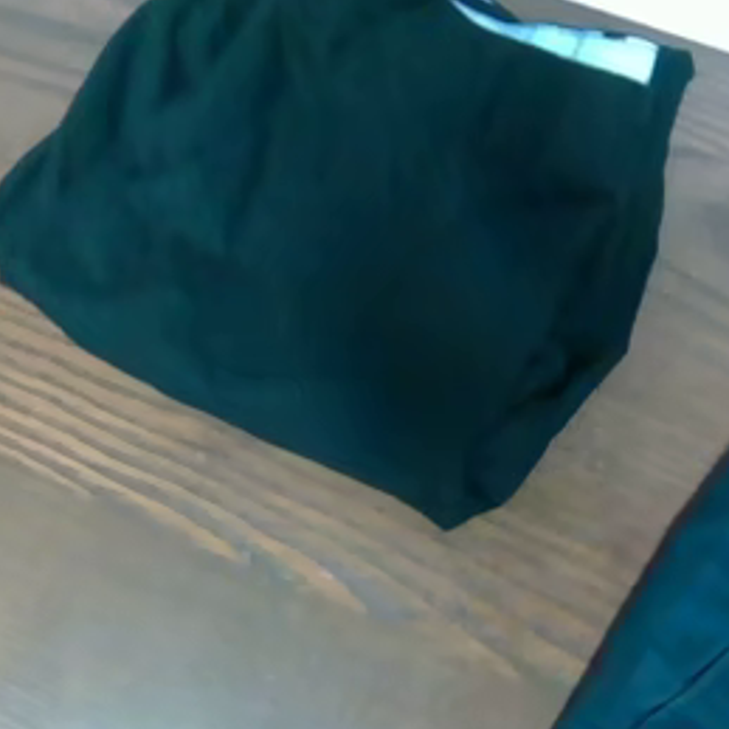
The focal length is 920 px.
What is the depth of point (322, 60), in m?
0.438
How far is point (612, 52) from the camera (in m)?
0.415
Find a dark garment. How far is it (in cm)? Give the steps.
Position in the image: (327, 220)
Edge pixels: (95, 66), (632, 321)
Apparent span = √((632 - 95)² + (321 - 66)²) = 594 px
Actual span ≈ 28.2 cm
Depth = focal length · actual span / apparent span = 920 · 28.2 / 594 = 43.7 cm
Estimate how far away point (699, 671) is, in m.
0.401
